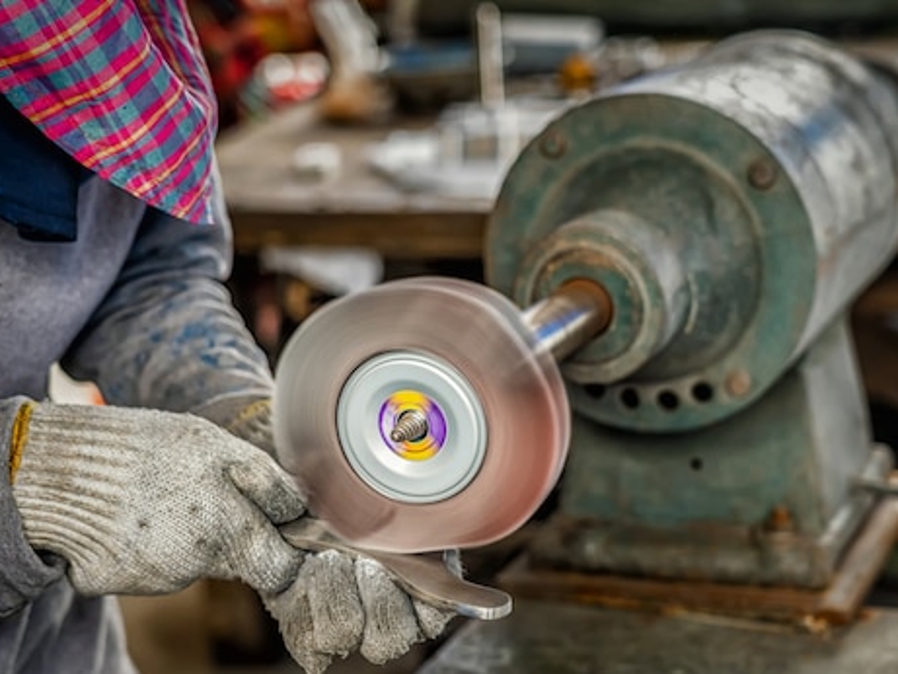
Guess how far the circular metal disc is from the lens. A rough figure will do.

140 centimetres

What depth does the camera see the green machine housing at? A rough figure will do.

173 centimetres

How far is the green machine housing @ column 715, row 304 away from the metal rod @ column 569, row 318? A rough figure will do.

16 centimetres

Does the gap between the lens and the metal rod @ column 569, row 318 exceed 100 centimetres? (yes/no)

Yes

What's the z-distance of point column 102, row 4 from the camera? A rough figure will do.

149 centimetres

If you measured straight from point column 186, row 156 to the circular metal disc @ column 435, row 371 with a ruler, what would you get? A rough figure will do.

27 centimetres

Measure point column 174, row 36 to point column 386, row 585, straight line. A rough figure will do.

41 centimetres

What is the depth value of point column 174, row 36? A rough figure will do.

159 centimetres

